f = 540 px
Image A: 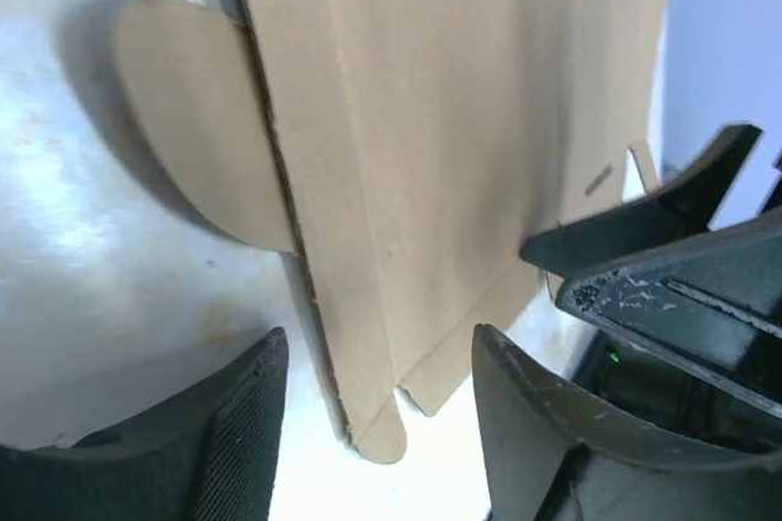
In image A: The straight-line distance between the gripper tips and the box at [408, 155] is 2.8 in.
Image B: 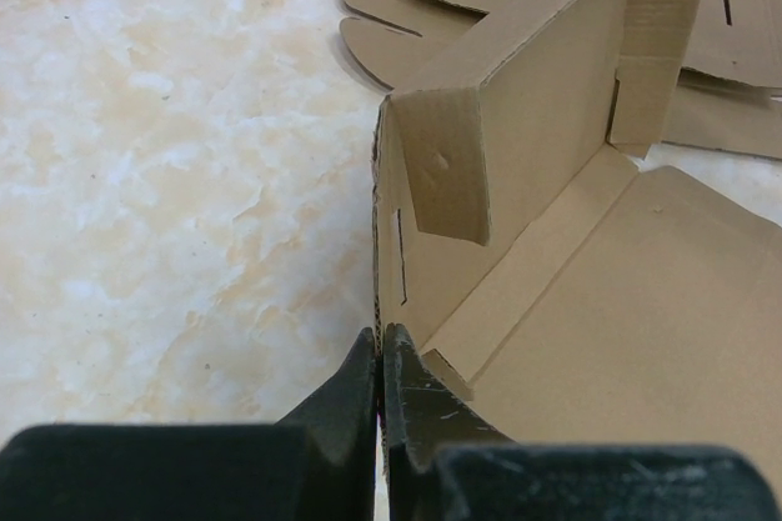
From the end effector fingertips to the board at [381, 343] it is 0.8 in.
